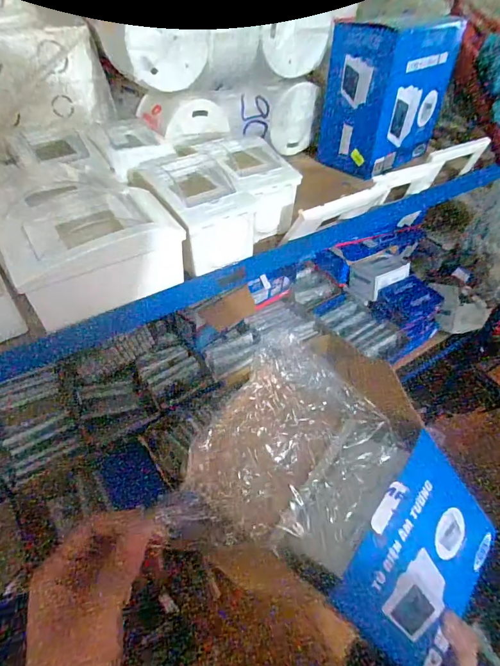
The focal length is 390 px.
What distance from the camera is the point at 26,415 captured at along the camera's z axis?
805 millimetres

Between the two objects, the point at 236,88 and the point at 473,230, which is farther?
the point at 473,230

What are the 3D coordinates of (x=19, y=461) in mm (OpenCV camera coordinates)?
(-422, 235, 717)

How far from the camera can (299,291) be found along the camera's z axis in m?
1.083

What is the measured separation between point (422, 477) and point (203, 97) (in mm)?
463

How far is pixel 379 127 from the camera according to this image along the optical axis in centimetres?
49.6

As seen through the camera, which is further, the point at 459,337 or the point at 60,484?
the point at 459,337

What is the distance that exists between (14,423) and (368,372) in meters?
0.766

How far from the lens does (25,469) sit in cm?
70.7

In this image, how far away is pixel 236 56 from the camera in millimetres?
455

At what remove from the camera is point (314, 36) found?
0.480 m

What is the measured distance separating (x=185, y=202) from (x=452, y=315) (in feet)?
2.996

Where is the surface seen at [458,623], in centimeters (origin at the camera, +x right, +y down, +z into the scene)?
(18.2, 25.4, 34.2)

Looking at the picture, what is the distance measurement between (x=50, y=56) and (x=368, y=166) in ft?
1.320

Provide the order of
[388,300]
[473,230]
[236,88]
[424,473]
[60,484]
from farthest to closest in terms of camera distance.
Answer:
[473,230], [388,300], [60,484], [236,88], [424,473]

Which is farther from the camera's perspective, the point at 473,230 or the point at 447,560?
the point at 473,230

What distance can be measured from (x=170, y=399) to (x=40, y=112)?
55.4cm

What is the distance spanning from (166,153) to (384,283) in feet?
2.391

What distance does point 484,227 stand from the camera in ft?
3.717

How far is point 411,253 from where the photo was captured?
3.759 ft

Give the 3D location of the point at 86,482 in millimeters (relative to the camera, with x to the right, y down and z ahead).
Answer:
(-296, 271, 708)

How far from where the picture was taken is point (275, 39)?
464 mm

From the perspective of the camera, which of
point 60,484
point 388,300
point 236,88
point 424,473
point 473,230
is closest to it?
point 424,473
